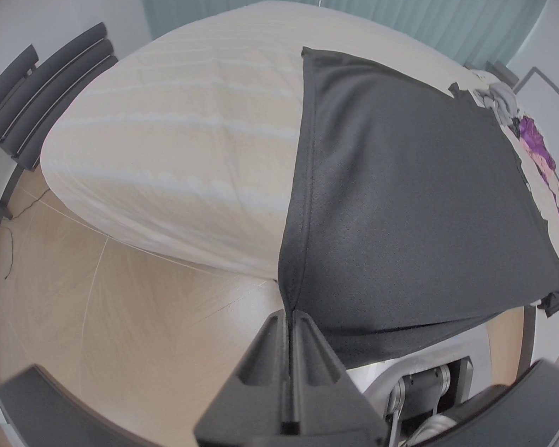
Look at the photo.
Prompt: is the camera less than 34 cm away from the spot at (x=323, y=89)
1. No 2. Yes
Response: 2

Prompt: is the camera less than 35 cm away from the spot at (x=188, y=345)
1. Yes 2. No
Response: 2

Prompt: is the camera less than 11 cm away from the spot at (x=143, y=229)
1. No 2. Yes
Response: 1

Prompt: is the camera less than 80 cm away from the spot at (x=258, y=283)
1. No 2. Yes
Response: 2

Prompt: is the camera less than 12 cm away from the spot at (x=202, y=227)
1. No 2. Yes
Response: 1

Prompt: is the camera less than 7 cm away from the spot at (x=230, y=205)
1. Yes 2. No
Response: 2

